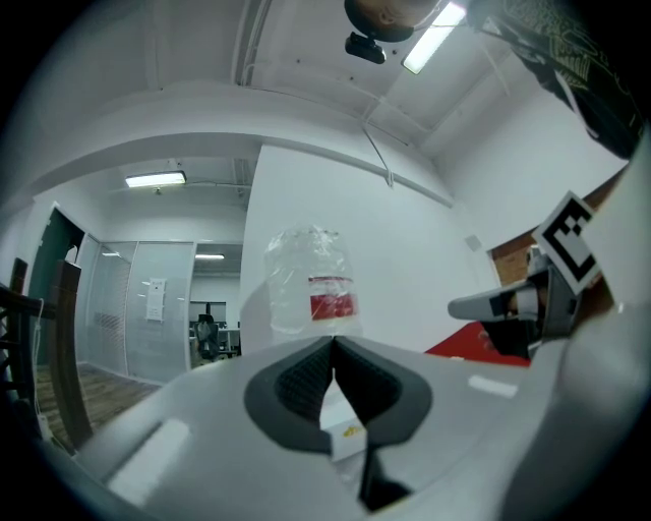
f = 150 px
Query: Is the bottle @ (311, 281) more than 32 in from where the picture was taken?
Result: No
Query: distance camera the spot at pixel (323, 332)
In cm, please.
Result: 31
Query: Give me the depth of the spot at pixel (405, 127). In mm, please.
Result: 1603
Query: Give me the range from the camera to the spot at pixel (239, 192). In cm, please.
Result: 230
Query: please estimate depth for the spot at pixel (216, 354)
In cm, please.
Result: 219
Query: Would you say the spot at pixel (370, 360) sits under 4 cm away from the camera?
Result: No
